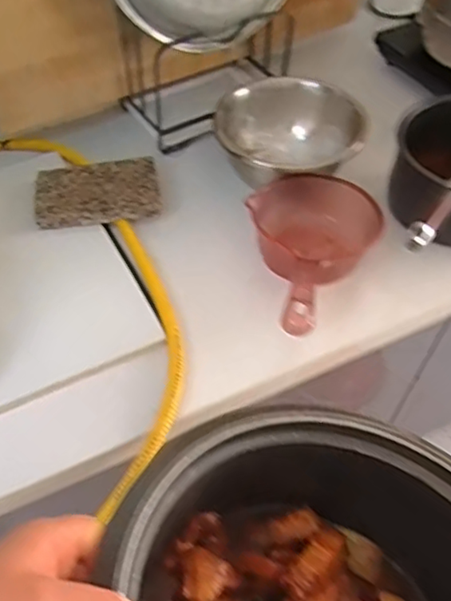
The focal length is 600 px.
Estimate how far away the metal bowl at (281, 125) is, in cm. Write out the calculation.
Opposite edges: (213, 129), (368, 129)
True size ~ 23.1 cm
Size in the image = 368 - 213 = 155 px
Depth = focal length * true size / size in the image = 600 * 23.1 / 155 = 89.4 cm
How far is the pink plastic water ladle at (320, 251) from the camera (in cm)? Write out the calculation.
Opposite edges: (270, 182), (313, 329)
True size ~ 19.0 cm
Size in the image = sqrt((313 - 270)**2 + (329 - 182)**2) = 153 px
Depth = focal length * true size / size in the image = 600 * 19.0 / 153 = 74.5 cm
